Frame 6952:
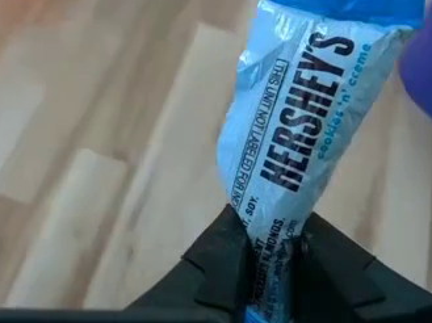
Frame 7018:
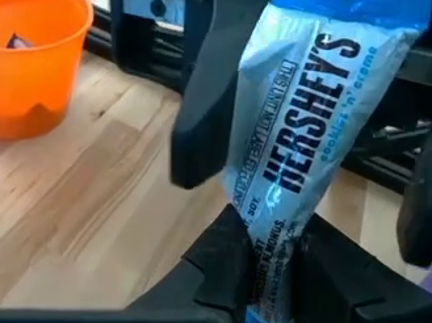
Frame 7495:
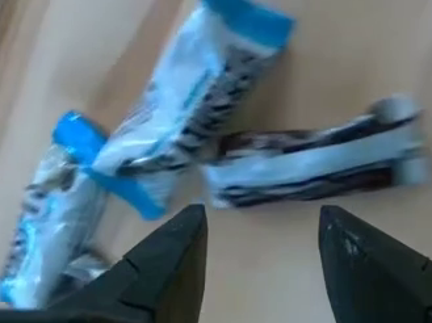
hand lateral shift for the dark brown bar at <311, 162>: 1.6 centimeters to the right
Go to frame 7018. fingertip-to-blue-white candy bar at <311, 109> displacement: 0.6 centimeters to the right; 3.6 centimeters up; 1.8 centimeters back
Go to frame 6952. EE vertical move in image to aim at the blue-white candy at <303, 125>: up
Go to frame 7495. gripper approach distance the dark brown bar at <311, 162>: 2.7 centimeters
